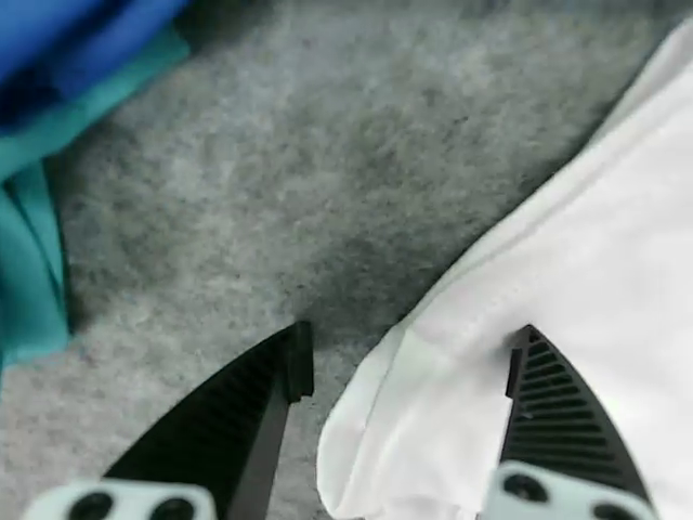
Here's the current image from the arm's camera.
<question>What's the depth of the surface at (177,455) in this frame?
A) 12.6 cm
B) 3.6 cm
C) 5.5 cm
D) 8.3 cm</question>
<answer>D</answer>
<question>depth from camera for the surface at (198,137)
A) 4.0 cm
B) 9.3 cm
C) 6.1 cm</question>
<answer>B</answer>
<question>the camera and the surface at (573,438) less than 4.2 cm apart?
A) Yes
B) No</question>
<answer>B</answer>
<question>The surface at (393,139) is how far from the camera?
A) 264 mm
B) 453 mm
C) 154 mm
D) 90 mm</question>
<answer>D</answer>
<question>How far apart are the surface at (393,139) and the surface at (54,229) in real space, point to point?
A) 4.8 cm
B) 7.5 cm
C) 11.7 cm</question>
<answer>B</answer>
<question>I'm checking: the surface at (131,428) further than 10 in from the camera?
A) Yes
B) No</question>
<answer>B</answer>
